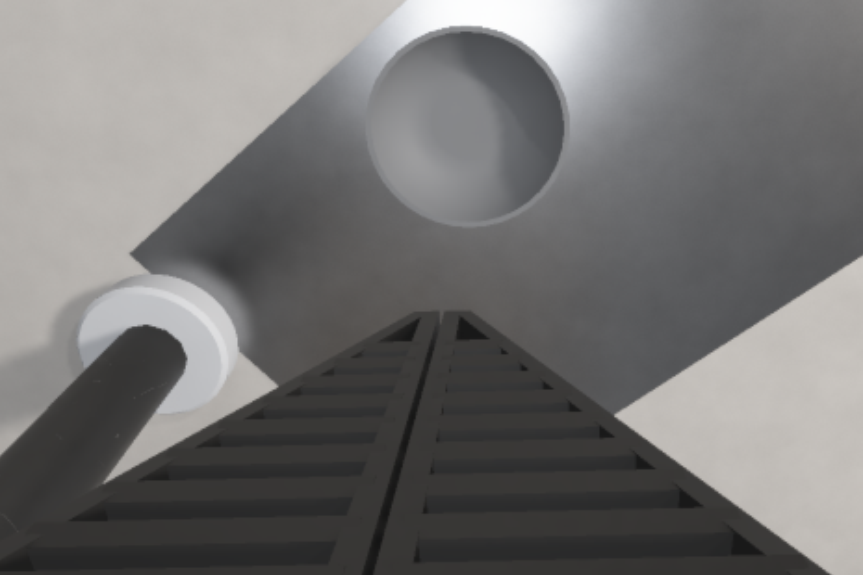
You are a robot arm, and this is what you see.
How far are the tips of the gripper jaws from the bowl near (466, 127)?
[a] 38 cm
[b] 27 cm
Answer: b
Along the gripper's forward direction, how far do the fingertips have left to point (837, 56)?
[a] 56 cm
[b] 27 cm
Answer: b
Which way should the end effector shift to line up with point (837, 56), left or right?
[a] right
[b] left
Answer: a
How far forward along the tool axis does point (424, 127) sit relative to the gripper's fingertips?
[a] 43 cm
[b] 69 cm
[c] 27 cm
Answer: c
